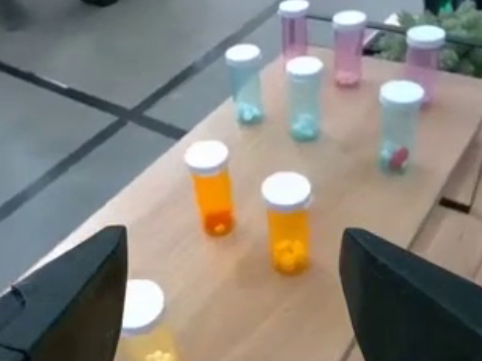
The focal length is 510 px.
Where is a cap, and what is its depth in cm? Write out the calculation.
Position in the image: (206, 154)
Endpoints: (184, 157), (226, 157)
Span in pixels = 226 - 184 = 42 px
Physical span: about 2.6 cm
Depth = focal length * physical span / span in pixels = 510 * 2.6 / 42 = 31.6 cm
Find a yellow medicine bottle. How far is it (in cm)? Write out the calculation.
Position in the image: (286, 190)
Endpoints: (269, 223), (308, 223)
Span in pixels = 308 - 269 = 39 px
Physical span: about 2.1 cm
Depth = focal length * physical span / span in pixels = 510 * 2.1 / 39 = 27.5 cm
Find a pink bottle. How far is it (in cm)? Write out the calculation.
Position in the image: (349, 19)
Endpoints: (349, 11), (349, 87)
Span in pixels = 87 - 11 = 76 px
Physical span: about 6.5 cm
Depth = focal length * physical span / span in pixels = 510 * 6.5 / 76 = 43.6 cm
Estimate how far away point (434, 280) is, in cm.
8.0
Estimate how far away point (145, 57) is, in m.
2.68
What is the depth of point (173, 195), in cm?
37.2
